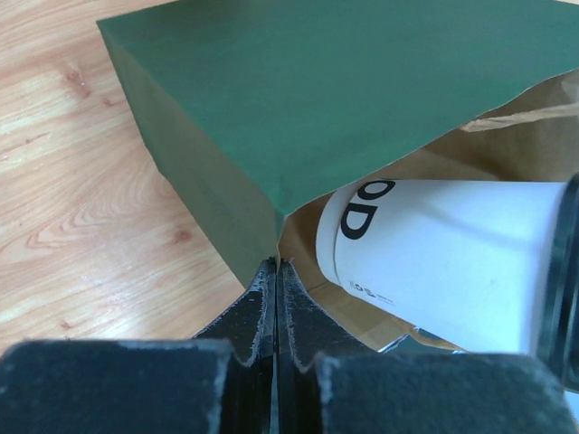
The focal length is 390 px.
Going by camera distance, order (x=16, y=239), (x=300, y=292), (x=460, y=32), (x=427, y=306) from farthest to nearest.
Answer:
1. (x=16, y=239)
2. (x=460, y=32)
3. (x=427, y=306)
4. (x=300, y=292)

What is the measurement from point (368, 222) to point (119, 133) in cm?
27.5

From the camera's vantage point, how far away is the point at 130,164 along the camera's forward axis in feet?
1.198

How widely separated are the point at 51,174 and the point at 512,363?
15.44 inches

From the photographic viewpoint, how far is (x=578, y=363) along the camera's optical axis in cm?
12.6

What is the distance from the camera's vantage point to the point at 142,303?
1.208 ft

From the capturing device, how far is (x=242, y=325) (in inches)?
3.31

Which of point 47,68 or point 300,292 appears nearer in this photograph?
point 300,292

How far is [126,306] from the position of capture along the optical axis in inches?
14.31

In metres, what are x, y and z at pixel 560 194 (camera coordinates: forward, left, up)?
(0.140, -0.096, 0.008)

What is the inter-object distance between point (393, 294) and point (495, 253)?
49mm

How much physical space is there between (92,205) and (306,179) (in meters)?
0.299

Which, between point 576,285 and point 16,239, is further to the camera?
point 16,239

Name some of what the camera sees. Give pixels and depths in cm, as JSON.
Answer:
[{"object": "white paper cup", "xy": [450, 262], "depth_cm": 15.2}]

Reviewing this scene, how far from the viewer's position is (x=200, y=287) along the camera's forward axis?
385 millimetres

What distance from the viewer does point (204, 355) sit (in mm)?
33

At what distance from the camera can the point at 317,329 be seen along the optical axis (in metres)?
0.083

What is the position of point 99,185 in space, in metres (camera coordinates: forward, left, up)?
(0.357, 0.176, 0.029)
